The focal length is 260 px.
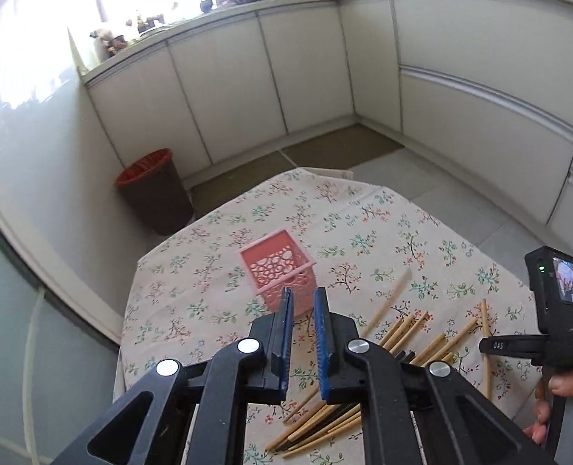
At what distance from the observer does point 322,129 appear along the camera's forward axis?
1.316 metres

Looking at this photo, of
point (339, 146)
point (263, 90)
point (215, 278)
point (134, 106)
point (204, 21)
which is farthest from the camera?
point (339, 146)

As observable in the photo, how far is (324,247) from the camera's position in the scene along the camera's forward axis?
17.11 inches

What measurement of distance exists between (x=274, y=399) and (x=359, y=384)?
0.025 meters

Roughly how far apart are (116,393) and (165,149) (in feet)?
3.053

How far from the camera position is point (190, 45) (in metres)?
0.826

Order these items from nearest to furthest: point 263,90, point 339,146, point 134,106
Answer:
1. point 134,106
2. point 263,90
3. point 339,146

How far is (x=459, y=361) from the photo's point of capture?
241 mm

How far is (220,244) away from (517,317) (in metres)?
0.525

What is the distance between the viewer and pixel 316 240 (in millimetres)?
452

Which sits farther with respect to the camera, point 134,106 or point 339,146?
point 339,146

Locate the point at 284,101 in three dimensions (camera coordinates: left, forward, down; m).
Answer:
(0.020, 1.136, -0.624)

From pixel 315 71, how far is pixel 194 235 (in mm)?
1007

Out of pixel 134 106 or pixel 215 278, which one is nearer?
pixel 215 278

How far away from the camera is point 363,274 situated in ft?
1.235

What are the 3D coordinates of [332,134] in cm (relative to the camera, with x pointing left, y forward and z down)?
(-24.4, 132.3, -53.0)

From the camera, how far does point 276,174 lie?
115.6 centimetres

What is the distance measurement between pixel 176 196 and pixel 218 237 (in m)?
0.588

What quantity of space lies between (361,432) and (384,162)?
3.390 feet

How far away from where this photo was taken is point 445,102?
694 mm

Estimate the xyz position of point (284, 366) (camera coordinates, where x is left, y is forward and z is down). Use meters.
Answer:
(0.001, 0.073, 0.041)

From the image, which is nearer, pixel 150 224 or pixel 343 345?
pixel 343 345

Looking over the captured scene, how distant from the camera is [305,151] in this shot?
124.7cm
